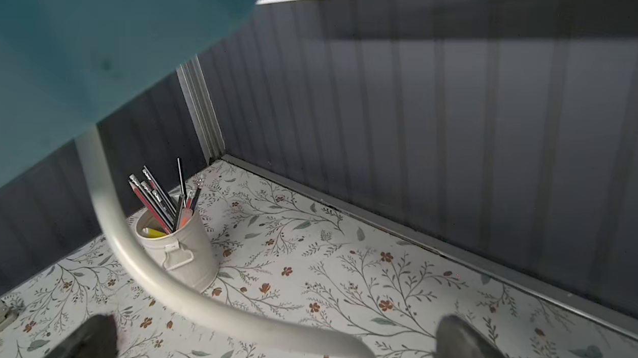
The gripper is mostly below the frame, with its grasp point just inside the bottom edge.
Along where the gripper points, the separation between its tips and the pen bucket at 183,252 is 11.6in.
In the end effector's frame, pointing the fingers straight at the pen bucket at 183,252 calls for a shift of 5.3in to the left and 10.0in down.
